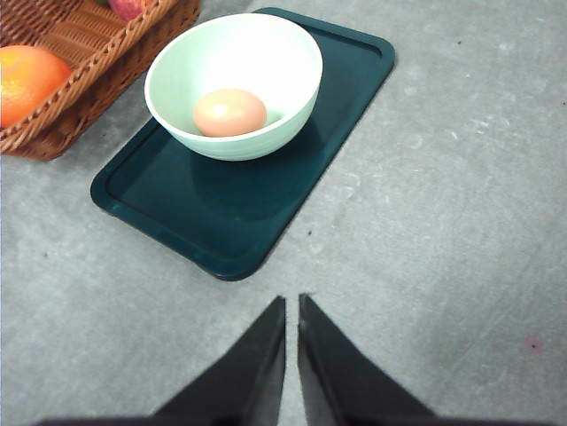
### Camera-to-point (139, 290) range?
28.8 cm.

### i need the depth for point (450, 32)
38.7 cm.

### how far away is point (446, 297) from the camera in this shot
26.4 cm.

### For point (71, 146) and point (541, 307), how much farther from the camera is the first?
10.7 cm.

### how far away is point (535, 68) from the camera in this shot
35.3 cm.

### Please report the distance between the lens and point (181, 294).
28.3 cm.

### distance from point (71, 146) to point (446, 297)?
33.5 cm.

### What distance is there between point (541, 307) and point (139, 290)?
26.9 cm.

